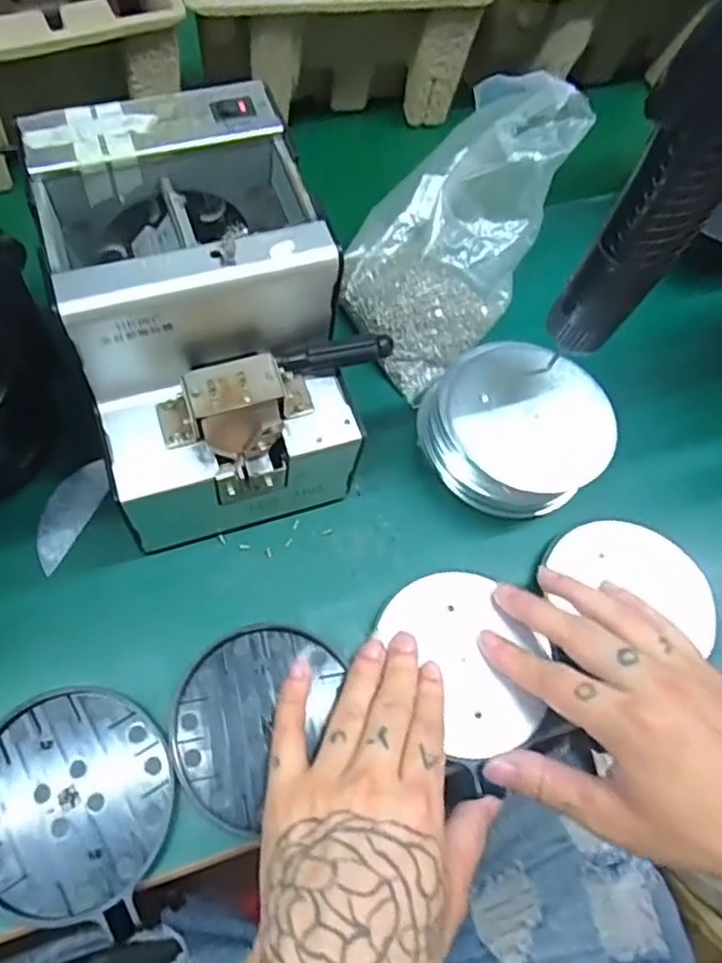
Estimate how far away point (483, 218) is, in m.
0.366
